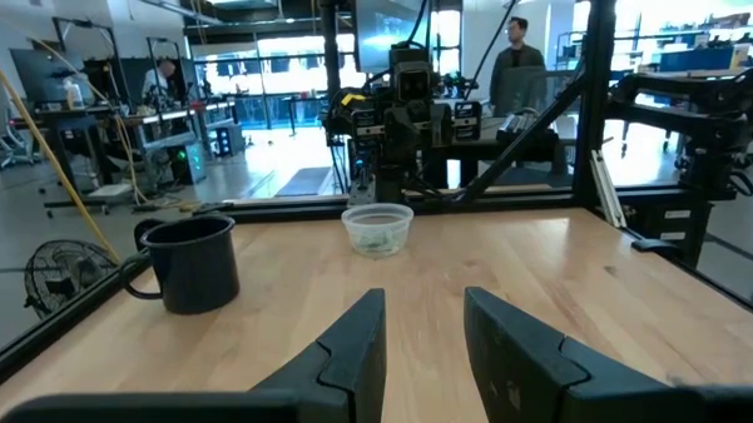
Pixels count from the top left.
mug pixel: (191, 262)
